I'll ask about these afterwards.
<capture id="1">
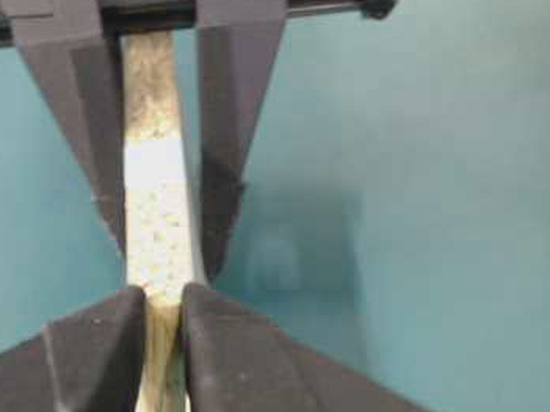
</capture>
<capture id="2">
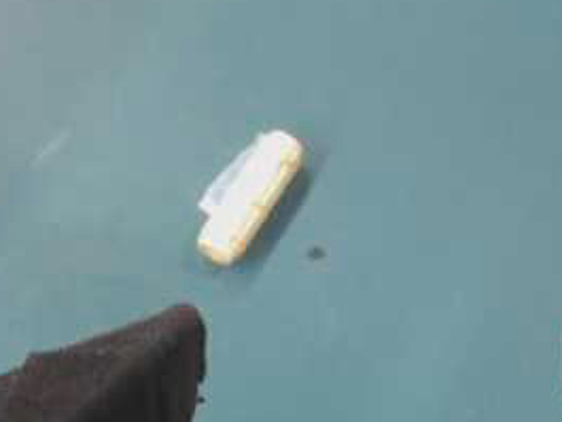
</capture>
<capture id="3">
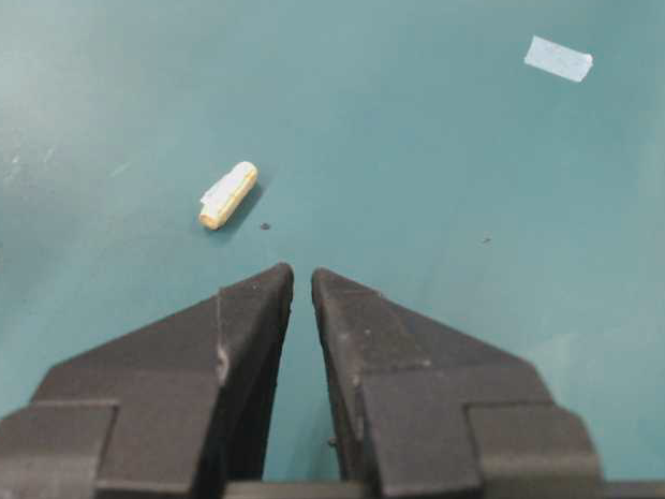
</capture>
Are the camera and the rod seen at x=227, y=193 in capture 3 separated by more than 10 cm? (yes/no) Yes
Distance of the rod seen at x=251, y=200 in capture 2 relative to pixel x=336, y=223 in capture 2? About 1.7 cm
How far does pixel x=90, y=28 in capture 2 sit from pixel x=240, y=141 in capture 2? About 3.5 cm
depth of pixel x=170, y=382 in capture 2 About 14.5 cm
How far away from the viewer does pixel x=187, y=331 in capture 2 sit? About 15.2 cm
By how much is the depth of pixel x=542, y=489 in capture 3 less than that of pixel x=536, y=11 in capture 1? 35.9 cm
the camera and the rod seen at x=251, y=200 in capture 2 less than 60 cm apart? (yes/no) Yes
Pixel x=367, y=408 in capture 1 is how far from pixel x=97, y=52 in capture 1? About 21.2 cm
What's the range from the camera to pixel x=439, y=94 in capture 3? About 27.5 cm
